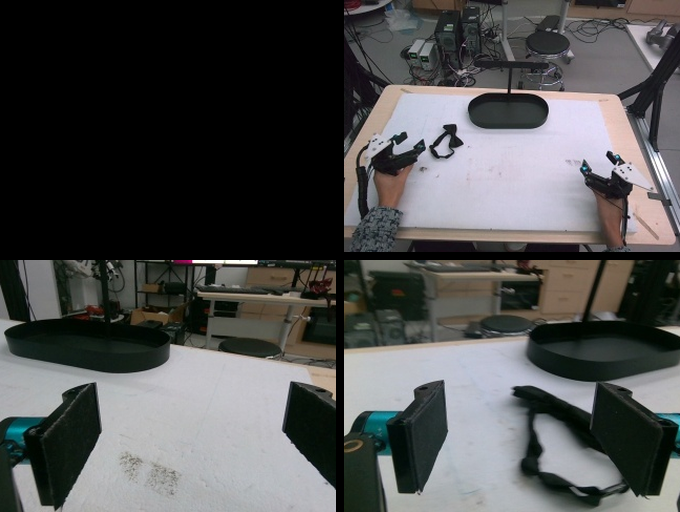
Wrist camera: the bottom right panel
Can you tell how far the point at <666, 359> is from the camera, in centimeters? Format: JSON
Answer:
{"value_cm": 36}
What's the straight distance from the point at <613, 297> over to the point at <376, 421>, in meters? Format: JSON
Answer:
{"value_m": 3.74}
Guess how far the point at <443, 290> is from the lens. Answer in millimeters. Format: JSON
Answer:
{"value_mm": 2321}
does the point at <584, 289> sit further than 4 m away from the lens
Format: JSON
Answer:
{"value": false}
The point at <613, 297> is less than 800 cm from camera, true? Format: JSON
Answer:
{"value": true}
